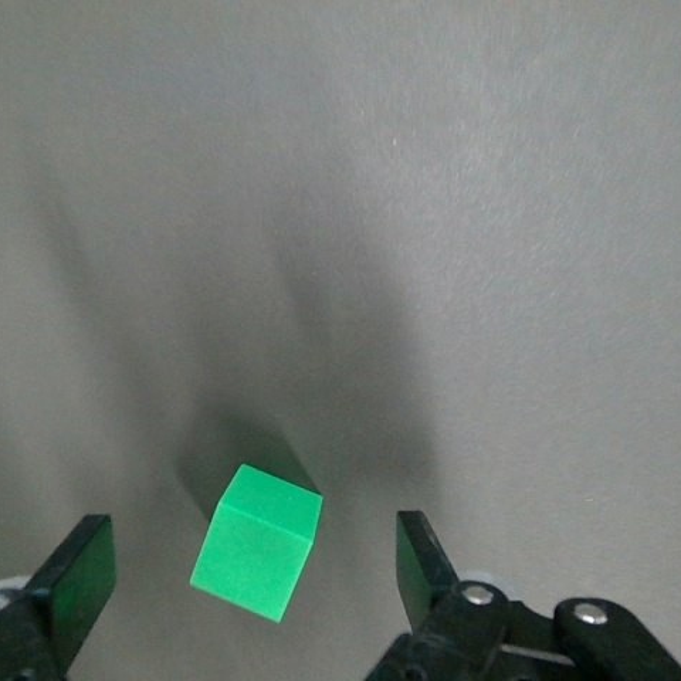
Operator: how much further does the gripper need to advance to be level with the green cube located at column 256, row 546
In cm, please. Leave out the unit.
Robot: 2.5
